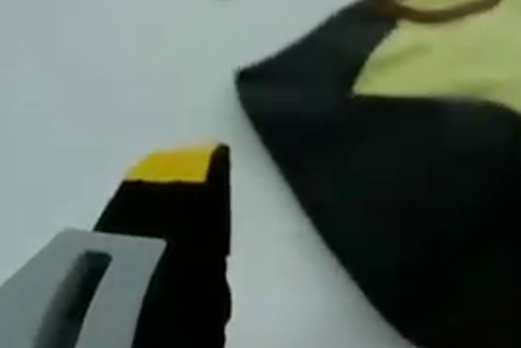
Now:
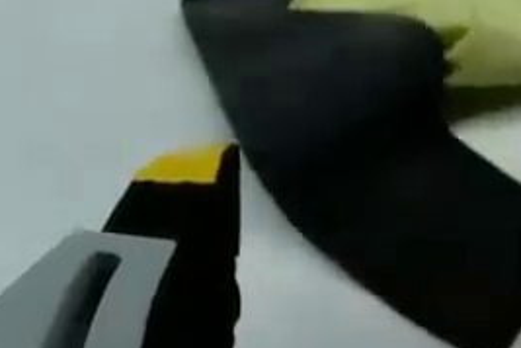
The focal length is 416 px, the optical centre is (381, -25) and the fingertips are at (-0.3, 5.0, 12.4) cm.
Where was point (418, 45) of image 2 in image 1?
[502, 133]
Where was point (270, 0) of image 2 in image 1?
[332, 79]
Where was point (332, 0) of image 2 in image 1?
[400, 78]
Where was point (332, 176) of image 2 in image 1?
[425, 275]
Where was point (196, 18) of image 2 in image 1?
[254, 103]
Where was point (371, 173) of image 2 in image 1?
[462, 265]
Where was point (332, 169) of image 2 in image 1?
[425, 268]
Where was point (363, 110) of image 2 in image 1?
[457, 210]
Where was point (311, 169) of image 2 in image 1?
[404, 271]
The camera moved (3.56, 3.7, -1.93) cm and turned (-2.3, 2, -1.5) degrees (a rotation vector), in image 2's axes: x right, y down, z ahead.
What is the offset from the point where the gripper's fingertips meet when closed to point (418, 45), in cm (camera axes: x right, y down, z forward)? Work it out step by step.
Match in image 1: (502, 133)
Lens distortion: too large to triangulate
Estimated depth ~ 21.6 cm
Right of the camera = (x - centre x) * depth / focal length = (418 - 381) * 21.6 / 416 = 1.9 cm
Down from the camera = (y - centre y) * depth / focal length = (45 - (-25)) * 21.6 / 416 = 3.6 cm
Offset = (right, down, depth) - fingertips = (1.9, 3.6, 21.6) - (-0.3, 5.0, 12.4) = (2.2, -1.4, 9.2) cm
Between the fingers? no
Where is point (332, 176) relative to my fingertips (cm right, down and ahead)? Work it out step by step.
Match in image 1: (425, 275)
Lens distortion: too large to triangulate
Estimated depth ~ 17.8 cm
Right of the camera ~ -2.3 cm
Down from the camera ~ 9.4 cm
Offset = (right, down, depth) - fingertips = (-2.3, 9.4, 17.8) - (-0.3, 5.0, 12.4) = (-2.0, 4.4, 5.4) cm
Between the fingers? no
